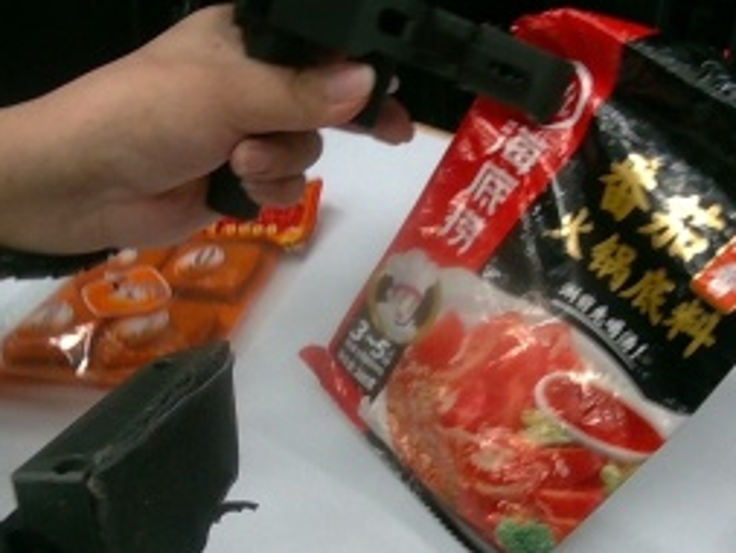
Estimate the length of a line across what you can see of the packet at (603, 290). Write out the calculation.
Real span ~ 14.3 cm
Opposite edges: (452, 147), (708, 389)
Span in the image = sqrt((708 - 452)**2 + (389 - 147)**2) = 352 px
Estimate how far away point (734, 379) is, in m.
0.352
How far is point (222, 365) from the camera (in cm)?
9.0
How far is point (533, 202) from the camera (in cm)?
25.2
